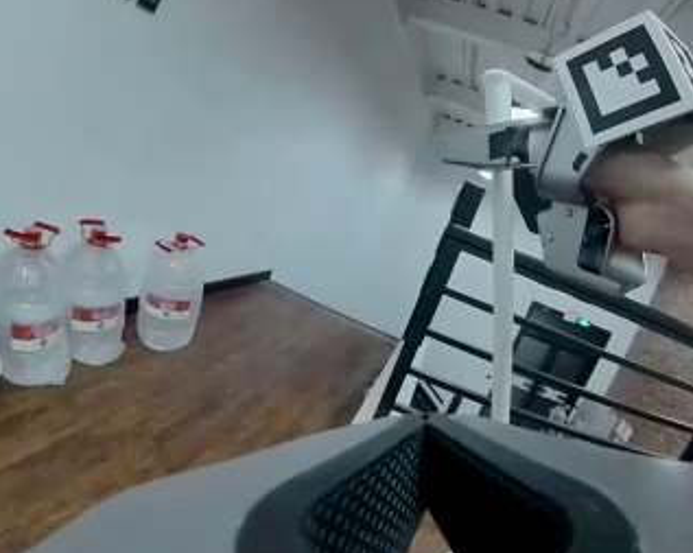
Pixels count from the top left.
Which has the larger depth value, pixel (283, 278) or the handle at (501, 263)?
Pixel (283, 278)
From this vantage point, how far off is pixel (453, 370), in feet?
20.6 feet
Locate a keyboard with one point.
I don't see the keyboard anywhere in the frame.
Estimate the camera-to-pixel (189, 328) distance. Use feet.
5.2 feet
